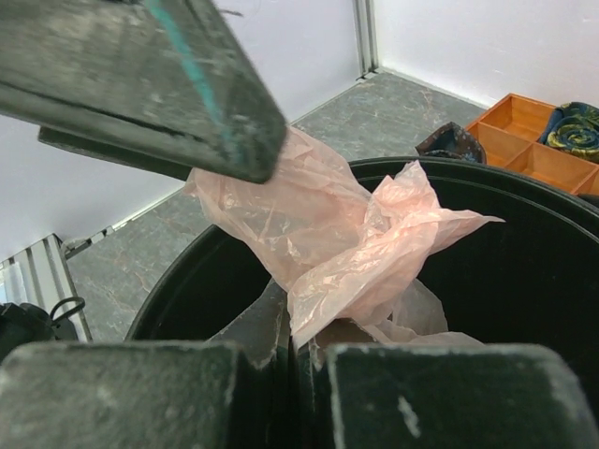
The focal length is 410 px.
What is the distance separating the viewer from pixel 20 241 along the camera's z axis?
2.237ft

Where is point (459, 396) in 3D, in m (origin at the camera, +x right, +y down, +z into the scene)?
(0.012, 0.013, 0.030)

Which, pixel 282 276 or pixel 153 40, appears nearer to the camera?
pixel 153 40

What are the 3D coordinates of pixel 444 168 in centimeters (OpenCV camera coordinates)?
(8.0, -3.1, 22.4)

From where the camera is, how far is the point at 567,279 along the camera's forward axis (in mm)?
198

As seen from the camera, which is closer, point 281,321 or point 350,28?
point 281,321

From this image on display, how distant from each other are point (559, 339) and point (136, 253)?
22.36 inches

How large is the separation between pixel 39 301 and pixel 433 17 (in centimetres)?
78.9

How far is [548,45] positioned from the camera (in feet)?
1.867

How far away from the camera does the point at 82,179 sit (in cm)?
68.7

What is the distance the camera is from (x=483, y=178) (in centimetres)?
21.5

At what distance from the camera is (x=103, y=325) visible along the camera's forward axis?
0.543 metres

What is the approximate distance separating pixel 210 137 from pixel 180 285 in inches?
6.18

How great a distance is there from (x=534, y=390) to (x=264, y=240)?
0.075 meters

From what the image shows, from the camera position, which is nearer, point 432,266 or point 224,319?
point 224,319

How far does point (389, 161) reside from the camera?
229 mm

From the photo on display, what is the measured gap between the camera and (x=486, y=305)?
249mm

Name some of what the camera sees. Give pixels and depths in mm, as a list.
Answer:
- trash bag (344,243): 99 mm
- bin (578,282): 192 mm
